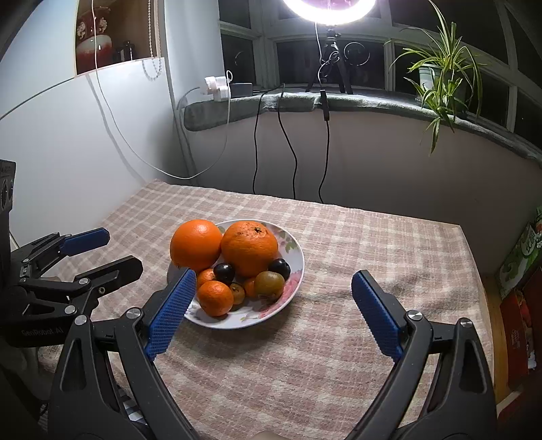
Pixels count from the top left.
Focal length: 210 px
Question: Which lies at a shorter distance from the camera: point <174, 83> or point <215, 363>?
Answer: Point <215, 363>.

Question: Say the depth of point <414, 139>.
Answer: 13.8 in.

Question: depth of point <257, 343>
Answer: 7.4 in.

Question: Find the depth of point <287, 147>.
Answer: 19.5 in.

